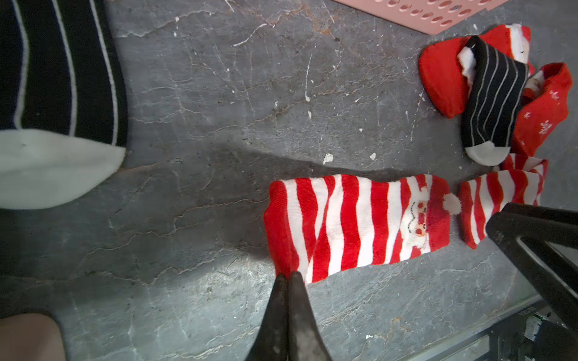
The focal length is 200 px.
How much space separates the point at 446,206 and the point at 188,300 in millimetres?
244

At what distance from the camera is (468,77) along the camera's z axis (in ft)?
0.80

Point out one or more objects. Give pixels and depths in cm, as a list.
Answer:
- grey table (203, 109): 13.9 cm
- striped Santa sock (353, 225): 17.1 cm
- black pinstriped sock (491, 96): 24.7 cm

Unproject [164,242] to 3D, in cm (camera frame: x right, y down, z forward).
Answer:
(-7.9, 4.2, 12.9)

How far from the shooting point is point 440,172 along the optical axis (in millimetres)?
236

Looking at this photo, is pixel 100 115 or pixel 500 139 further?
pixel 500 139

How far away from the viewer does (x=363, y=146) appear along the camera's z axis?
192 millimetres

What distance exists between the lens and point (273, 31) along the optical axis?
15.9 cm

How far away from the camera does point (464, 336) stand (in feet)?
0.82

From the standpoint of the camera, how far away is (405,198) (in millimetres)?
195

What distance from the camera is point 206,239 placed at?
0.14m

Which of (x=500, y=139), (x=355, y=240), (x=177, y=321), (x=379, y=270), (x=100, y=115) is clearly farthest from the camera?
(x=500, y=139)

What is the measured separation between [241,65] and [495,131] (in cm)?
31.7

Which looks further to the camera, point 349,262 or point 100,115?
point 349,262

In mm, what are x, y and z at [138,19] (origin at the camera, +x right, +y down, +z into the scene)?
(-93, -89, 125)

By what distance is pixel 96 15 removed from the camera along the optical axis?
0.11 m

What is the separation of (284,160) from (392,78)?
0.472ft

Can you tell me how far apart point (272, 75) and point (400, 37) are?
0.510 feet
